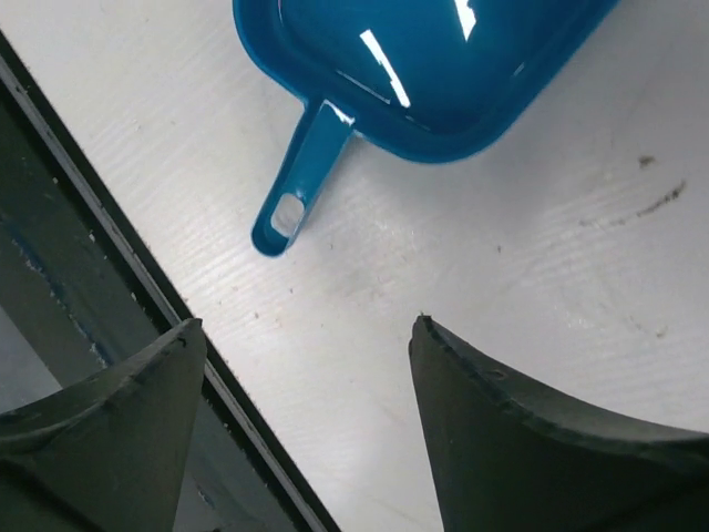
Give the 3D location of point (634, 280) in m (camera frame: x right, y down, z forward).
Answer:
(0.110, 0.006, 0.199)

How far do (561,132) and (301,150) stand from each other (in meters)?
0.099

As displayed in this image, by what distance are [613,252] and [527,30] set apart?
91 millimetres

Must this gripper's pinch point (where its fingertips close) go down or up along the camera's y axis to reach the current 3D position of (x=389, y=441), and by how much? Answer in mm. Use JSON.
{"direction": "down", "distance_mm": 81}

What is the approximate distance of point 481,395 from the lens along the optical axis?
0.092 meters

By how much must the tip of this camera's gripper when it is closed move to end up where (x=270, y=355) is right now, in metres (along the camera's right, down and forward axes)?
(-0.033, 0.034, 0.124)

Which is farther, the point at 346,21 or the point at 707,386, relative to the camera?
the point at 707,386

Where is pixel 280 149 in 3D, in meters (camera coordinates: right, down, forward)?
(-0.035, -0.054, 0.219)

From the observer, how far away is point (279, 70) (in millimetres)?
183

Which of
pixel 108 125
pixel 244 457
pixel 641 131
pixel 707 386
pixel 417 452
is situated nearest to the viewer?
pixel 641 131

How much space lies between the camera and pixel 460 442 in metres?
0.103

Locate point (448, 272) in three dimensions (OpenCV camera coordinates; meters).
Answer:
(0.041, 0.002, 0.220)

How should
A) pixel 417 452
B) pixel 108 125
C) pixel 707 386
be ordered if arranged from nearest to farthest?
pixel 707 386
pixel 108 125
pixel 417 452

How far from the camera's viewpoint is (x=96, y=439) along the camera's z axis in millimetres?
71

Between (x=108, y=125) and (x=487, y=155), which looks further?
(x=108, y=125)

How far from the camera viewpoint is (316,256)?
0.777 ft

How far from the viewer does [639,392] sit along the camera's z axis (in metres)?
0.218

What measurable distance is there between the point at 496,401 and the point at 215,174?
0.621ft

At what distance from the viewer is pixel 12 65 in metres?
0.250

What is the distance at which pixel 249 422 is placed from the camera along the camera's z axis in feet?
1.039

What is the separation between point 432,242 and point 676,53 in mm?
105

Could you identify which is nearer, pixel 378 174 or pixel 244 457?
pixel 378 174

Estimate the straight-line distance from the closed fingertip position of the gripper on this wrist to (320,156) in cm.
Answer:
7.8

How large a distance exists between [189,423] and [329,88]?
0.441 ft

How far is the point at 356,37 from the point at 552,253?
4.63 inches

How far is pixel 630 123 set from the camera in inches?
6.98

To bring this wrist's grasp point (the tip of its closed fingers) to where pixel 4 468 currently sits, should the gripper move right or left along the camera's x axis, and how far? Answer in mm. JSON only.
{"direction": "left", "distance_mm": 21}
